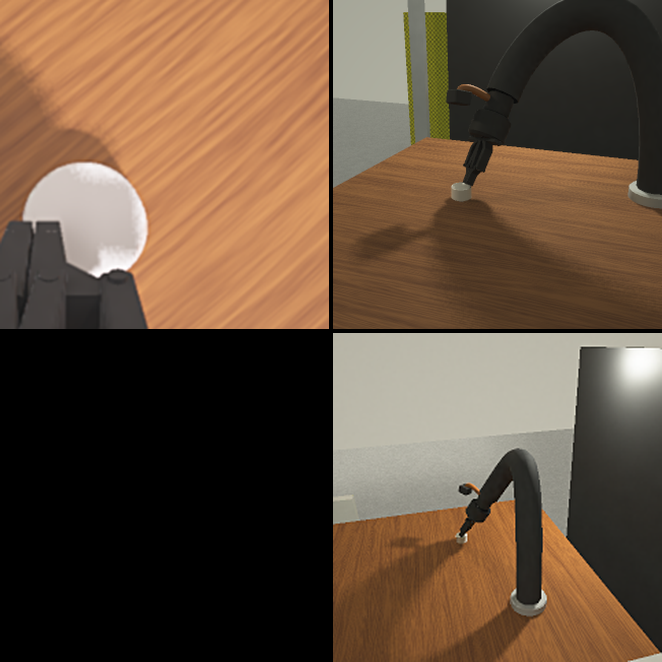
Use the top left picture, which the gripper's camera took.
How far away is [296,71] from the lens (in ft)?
0.57

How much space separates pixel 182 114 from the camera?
0.17 meters

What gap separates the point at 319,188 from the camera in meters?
0.17

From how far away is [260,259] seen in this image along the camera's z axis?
16.1cm

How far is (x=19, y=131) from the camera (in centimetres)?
16.9

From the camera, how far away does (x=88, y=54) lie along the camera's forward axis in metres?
0.17

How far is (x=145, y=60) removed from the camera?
17.4 centimetres

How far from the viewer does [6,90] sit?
0.564 feet
